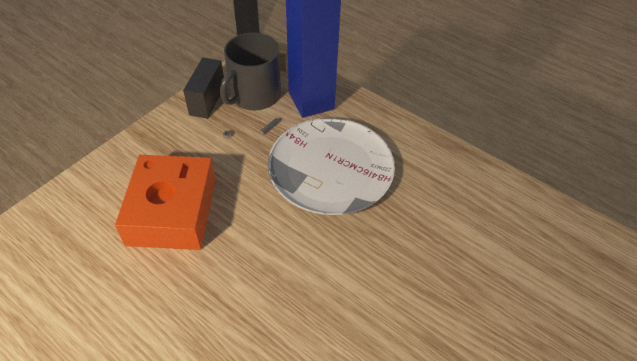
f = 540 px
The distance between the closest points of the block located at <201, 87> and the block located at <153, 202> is 132 millimeters.
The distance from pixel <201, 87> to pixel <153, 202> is 225 millimeters.
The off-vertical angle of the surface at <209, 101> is 0 degrees.
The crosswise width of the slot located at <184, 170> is 10 millimeters.
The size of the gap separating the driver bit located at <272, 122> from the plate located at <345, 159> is 33 millimeters.
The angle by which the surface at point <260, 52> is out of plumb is 0 degrees.
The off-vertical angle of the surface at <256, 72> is 0 degrees.
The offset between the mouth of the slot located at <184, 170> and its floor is 11 millimeters.
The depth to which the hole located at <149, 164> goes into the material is 5 millimeters.
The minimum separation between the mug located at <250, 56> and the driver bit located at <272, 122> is 34 millimeters.
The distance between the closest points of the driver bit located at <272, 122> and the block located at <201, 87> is 96 millimeters.
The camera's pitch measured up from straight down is 39 degrees.
